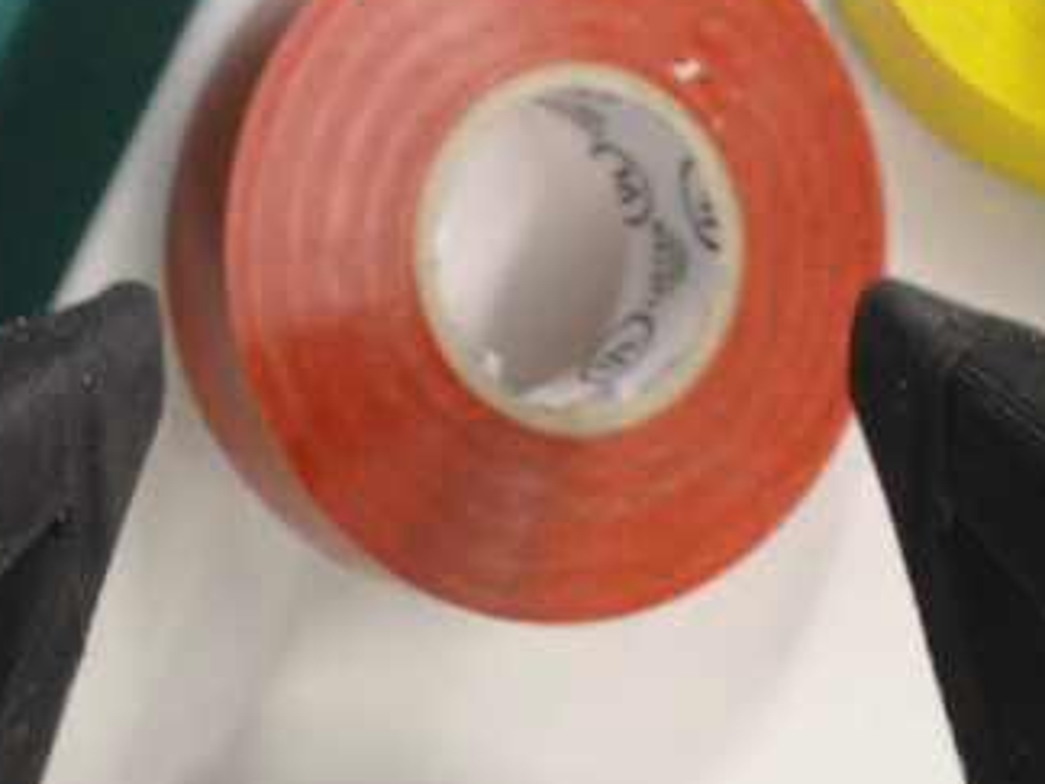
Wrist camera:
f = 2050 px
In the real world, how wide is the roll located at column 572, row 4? 74 mm
